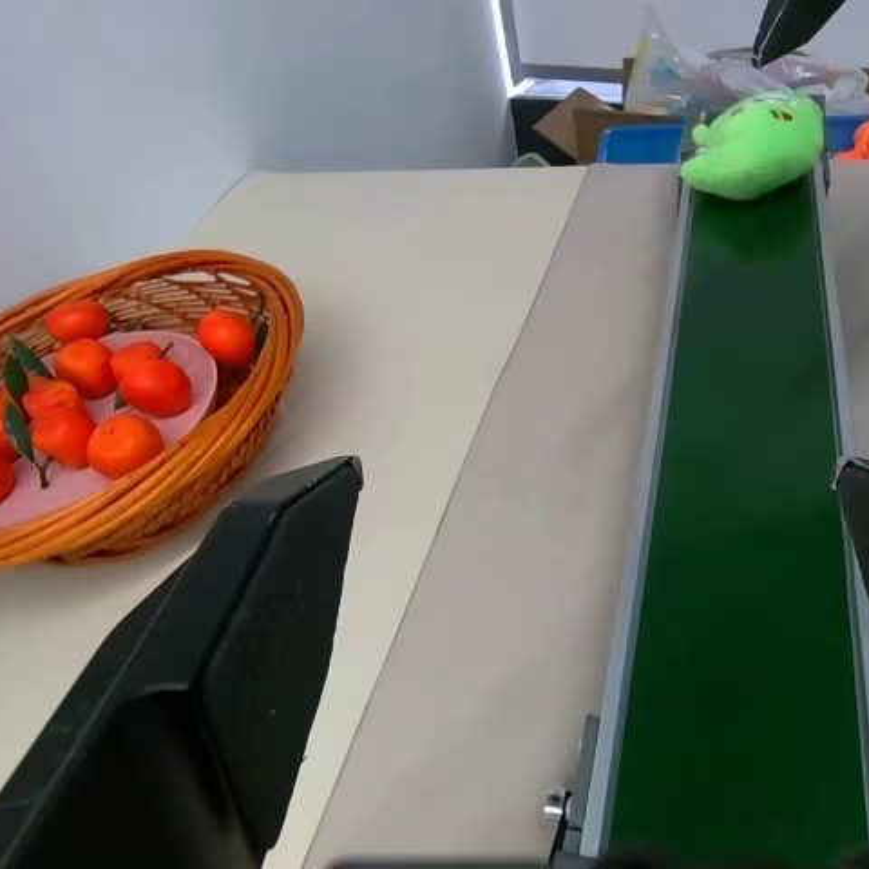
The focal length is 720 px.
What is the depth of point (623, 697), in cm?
24.8
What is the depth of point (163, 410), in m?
0.451
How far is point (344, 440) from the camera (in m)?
0.456
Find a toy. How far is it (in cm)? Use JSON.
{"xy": [763, 143], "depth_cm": 45.6}
